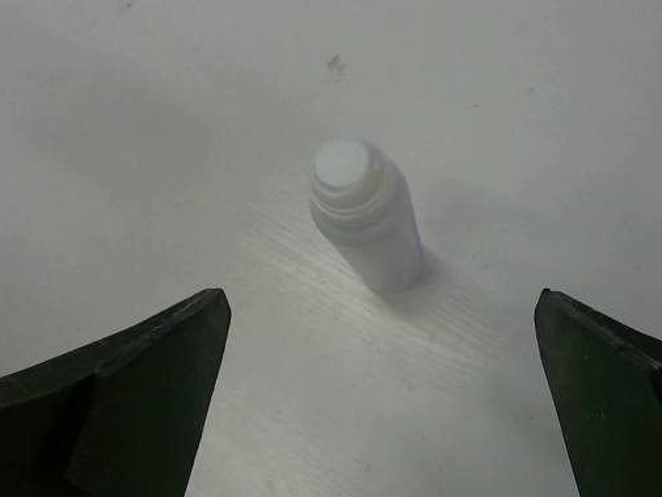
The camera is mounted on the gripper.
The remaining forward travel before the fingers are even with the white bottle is 5 cm.
